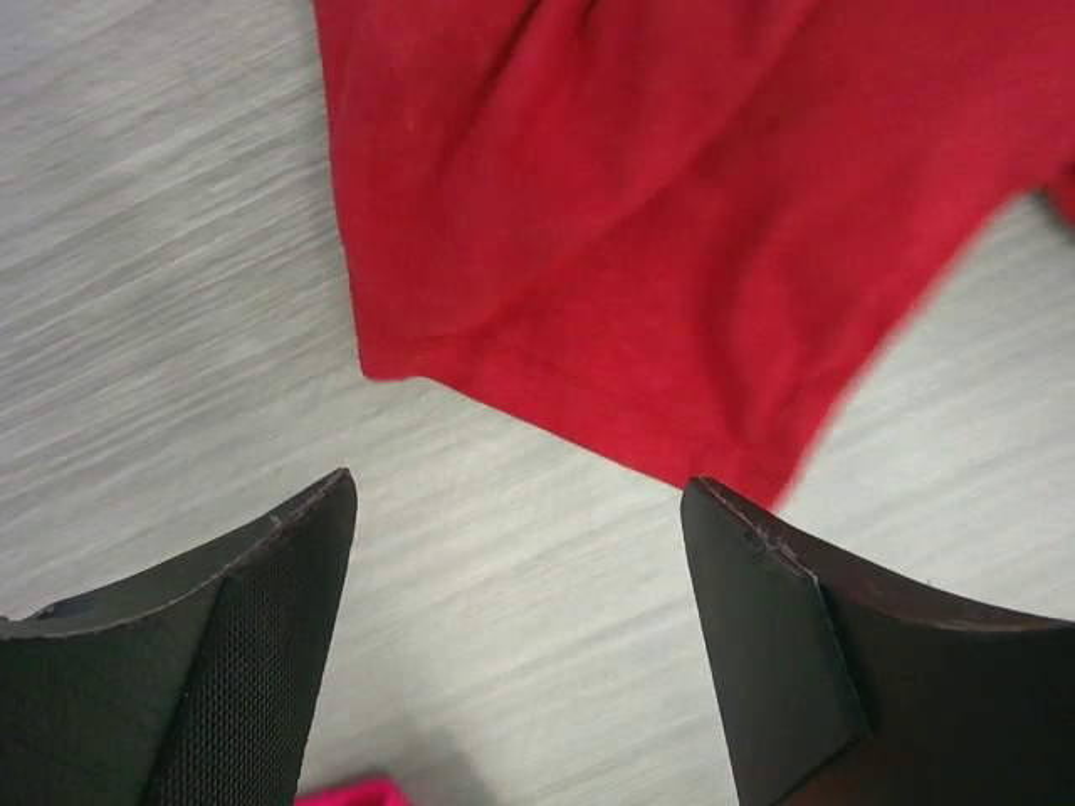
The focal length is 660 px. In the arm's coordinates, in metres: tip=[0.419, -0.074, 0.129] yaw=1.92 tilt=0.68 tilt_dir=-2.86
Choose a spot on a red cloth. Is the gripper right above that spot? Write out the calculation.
Red cloth: at (644, 222)
Spot straight below the gripper: (511, 396)
Gap right in the picture ≈ 0.049 m
Gap up in the picture ≈ 0.065 m
Picture right, in the arm's axes = (cos(yaw), sin(yaw)) = (cos(1.92), sin(1.92)) = (-0.342, 0.940)
Picture up, in the arm's axes = (-sin(yaw), cos(yaw)) = (-0.940, -0.342)
Move = gap right × picture right + gap up × picture up = 0.049 × (-0.342, 0.940) + 0.065 × (-0.940, -0.342) = (-0.078, 0.024) m
Target = tip + move = (0.419, -0.074) + (-0.078, 0.024) = (0.341, -0.050) m
Length of the move = √((-0.078)² + 0.024²) = 0.082 m
Lined up (within 0.02 m)? 0.082 ≥ 0.02, so no
